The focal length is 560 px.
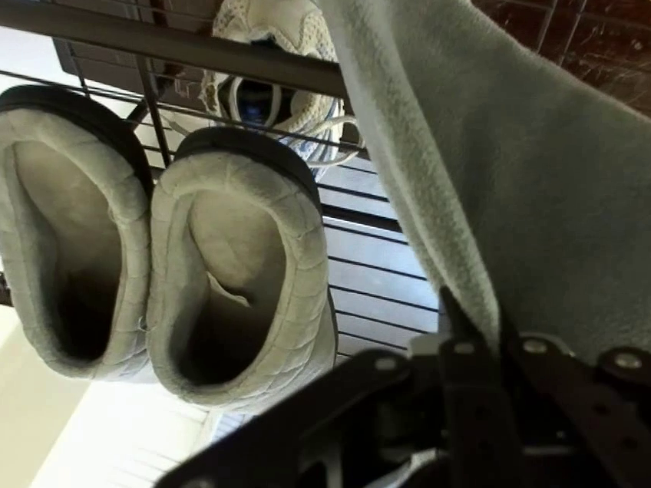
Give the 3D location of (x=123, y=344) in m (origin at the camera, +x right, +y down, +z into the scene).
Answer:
(-0.115, 0.058, 0.333)

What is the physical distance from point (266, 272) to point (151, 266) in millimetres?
62

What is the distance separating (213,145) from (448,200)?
0.489 ft

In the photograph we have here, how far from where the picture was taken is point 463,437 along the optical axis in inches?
3.48

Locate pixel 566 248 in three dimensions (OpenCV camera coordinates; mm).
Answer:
(71, 1, 160)

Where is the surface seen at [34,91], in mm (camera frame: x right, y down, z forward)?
(-132, -70, 271)

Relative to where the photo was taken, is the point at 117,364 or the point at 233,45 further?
the point at 117,364

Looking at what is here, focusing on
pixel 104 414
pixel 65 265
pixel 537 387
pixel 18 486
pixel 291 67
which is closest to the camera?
pixel 537 387

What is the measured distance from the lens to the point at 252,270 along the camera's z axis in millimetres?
319

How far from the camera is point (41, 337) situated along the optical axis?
34.5cm

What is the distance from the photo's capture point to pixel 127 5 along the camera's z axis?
60.5 cm

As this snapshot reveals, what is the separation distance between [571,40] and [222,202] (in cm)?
39.9

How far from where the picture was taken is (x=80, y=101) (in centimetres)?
27.5

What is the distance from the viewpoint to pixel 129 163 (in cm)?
28.3

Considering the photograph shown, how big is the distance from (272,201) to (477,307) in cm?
13.6

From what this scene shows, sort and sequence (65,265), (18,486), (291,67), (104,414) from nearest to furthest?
(291,67)
(65,265)
(18,486)
(104,414)

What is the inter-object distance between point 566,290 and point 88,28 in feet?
0.709

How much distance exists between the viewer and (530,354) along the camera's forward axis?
122 millimetres

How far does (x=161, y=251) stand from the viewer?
0.978 feet

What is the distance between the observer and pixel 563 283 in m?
0.157

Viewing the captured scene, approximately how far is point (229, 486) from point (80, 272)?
1.040 feet

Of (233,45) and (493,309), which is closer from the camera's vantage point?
(493,309)

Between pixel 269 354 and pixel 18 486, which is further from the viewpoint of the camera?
pixel 18 486
